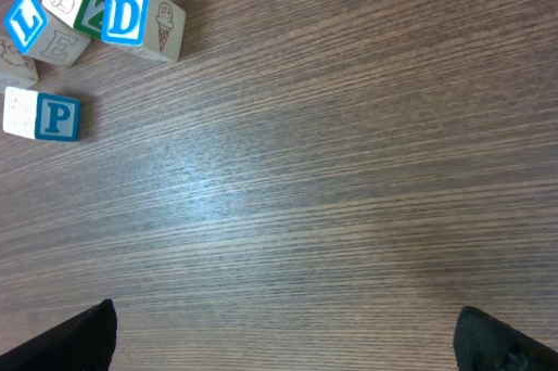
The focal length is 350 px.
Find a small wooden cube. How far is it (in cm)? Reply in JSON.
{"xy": [41, 114], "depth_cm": 21.9}
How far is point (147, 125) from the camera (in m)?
0.222
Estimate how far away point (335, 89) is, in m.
0.179
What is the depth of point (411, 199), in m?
0.169
